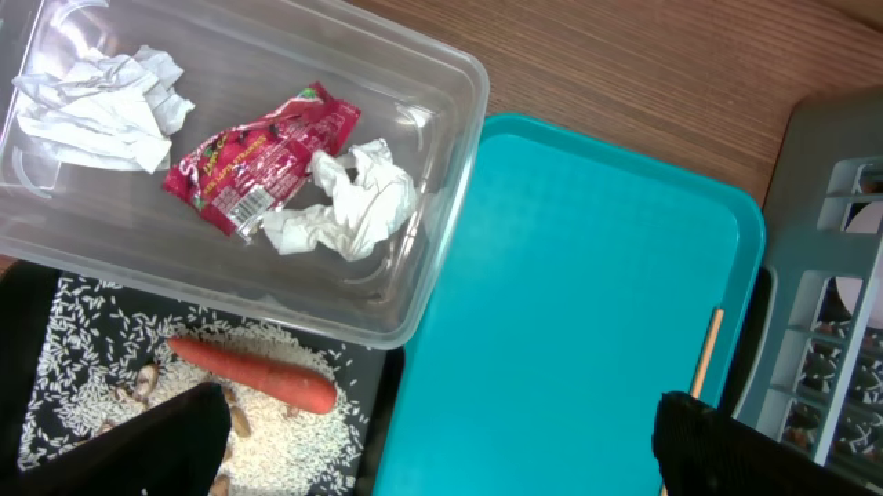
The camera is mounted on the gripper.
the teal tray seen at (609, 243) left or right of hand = right
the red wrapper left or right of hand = left
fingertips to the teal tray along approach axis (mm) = 292
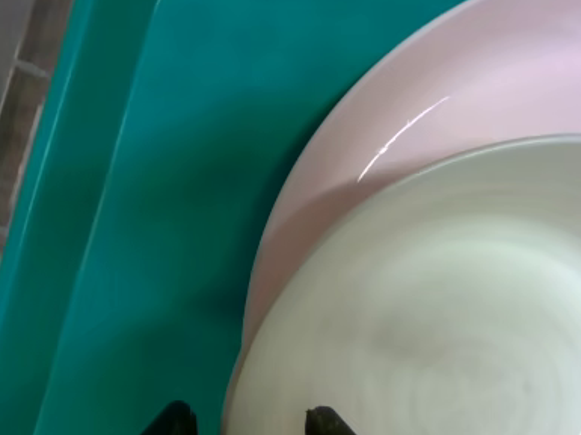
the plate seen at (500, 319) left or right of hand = right
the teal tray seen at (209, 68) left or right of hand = left
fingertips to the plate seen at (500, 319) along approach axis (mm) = 30
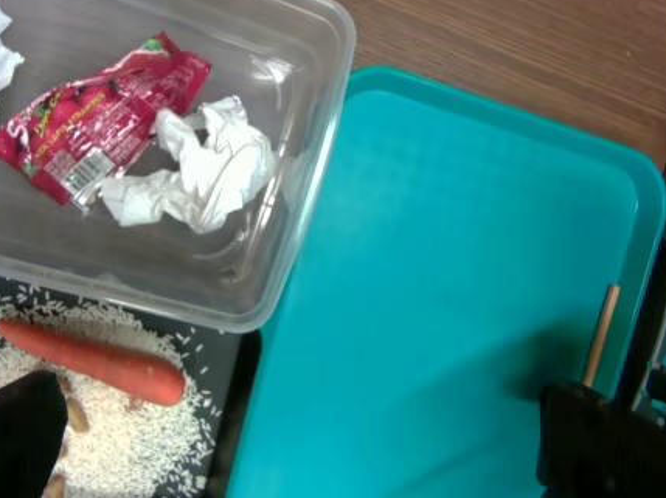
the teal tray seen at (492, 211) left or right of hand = right
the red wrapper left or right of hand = left
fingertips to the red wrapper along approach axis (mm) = 241
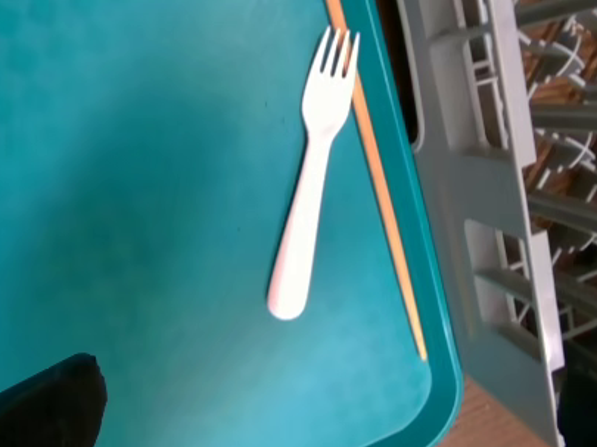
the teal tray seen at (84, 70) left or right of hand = left
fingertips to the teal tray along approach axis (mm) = 165
